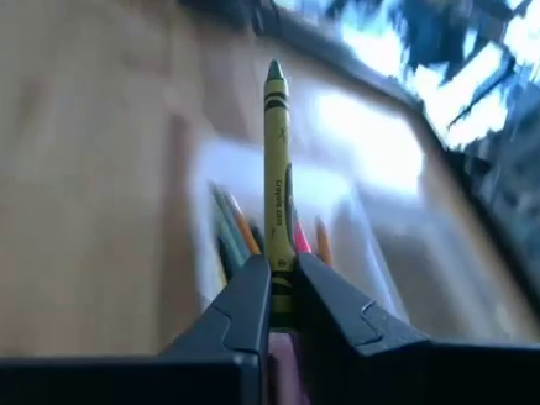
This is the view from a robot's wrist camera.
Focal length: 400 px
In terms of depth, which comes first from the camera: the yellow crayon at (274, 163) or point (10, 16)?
The yellow crayon at (274, 163)
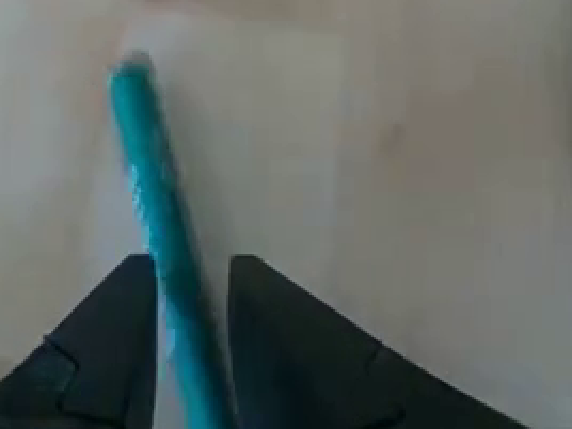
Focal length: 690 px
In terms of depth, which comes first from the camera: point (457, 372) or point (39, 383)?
Point (39, 383)
